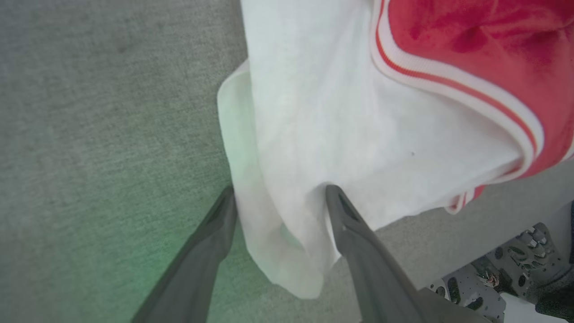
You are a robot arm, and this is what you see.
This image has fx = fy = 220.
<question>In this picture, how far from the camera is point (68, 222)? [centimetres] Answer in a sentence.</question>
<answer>The distance between the lens and point (68, 222) is 8.3 centimetres.</answer>
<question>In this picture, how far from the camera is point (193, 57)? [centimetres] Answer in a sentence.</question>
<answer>The distance between the lens and point (193, 57) is 8.6 centimetres.</answer>
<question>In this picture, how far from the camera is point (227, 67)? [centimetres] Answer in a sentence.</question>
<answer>The distance between the lens and point (227, 67) is 9.2 centimetres.</answer>
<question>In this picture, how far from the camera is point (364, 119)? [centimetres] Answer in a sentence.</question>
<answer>The distance between the lens and point (364, 119) is 10.6 centimetres.</answer>
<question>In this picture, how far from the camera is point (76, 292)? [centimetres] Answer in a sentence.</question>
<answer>The distance between the lens and point (76, 292) is 8.6 centimetres.</answer>
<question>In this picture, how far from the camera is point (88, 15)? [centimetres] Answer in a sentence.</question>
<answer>The distance between the lens and point (88, 15) is 7.7 centimetres.</answer>
